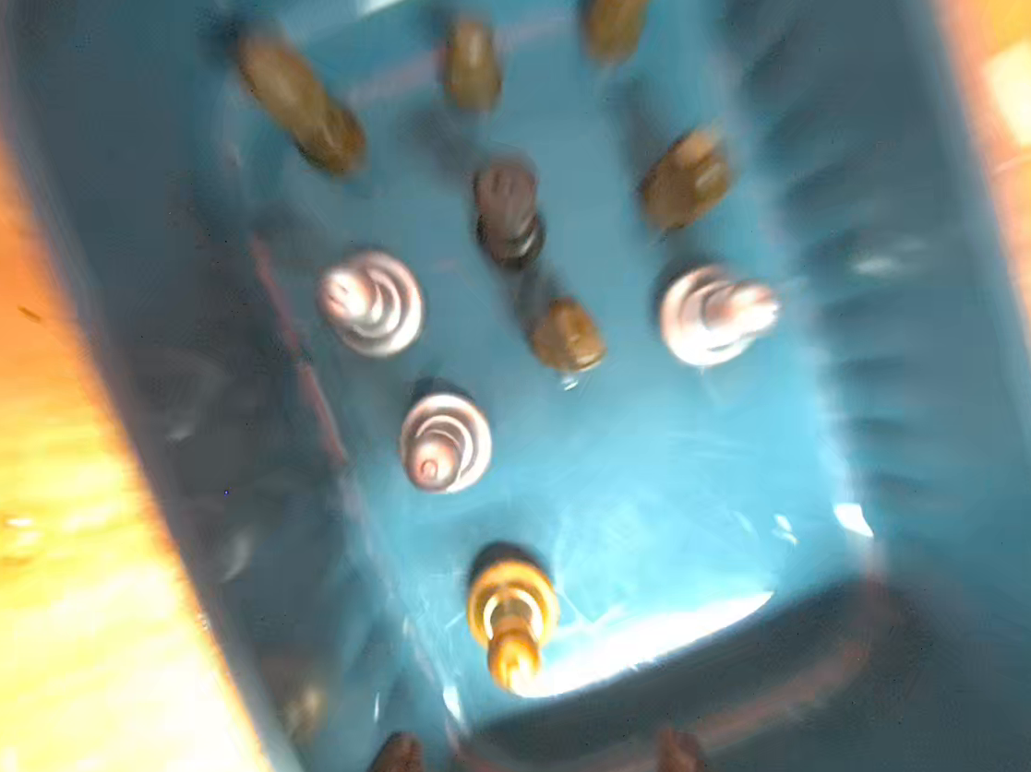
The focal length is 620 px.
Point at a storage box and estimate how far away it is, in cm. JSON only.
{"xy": [908, 411], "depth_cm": 15.7}
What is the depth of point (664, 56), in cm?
17.3
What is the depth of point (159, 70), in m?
0.14
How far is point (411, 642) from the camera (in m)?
0.18
